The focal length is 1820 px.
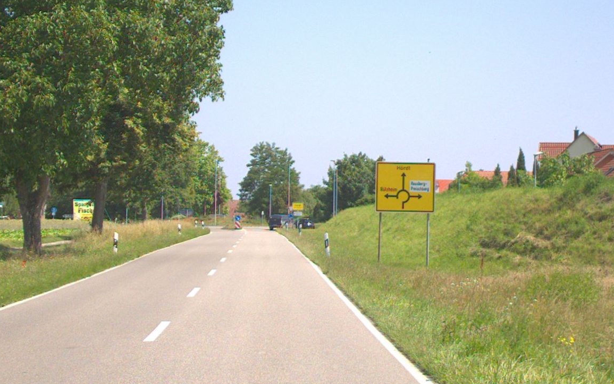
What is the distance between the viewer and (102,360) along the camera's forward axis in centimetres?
1869

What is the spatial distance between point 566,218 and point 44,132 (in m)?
16.4

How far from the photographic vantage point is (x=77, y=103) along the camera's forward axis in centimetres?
5371

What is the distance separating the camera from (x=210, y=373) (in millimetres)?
17247

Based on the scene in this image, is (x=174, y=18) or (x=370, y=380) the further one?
(x=174, y=18)

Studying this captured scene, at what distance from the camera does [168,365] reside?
58.9ft

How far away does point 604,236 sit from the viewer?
180 feet

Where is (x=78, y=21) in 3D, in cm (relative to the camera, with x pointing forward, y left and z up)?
(5453, 683, 508)

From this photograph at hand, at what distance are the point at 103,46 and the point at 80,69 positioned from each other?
3.22 feet

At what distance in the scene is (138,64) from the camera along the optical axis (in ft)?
184

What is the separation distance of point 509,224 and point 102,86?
1456 cm

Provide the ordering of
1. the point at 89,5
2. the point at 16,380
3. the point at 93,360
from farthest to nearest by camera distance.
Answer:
the point at 89,5, the point at 93,360, the point at 16,380

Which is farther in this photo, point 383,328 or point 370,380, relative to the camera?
point 383,328

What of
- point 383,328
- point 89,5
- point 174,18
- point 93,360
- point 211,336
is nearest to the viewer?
point 93,360

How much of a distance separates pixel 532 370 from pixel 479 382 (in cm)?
51

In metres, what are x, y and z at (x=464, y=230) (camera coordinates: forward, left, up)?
(63.57, -5.49, -1.34)

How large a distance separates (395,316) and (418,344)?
16.5 ft

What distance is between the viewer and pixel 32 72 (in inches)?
2116

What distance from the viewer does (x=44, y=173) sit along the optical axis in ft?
193

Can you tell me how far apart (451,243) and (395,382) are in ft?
155

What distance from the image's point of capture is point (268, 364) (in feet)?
60.1

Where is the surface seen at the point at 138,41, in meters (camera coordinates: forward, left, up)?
(55.77, 5.15, 4.57)

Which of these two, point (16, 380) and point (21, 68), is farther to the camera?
point (21, 68)
